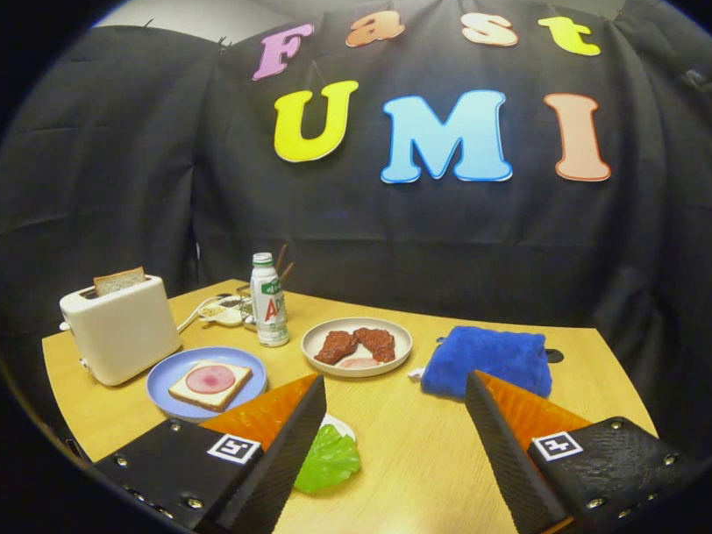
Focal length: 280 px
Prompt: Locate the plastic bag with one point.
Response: I can't spot any plastic bag.

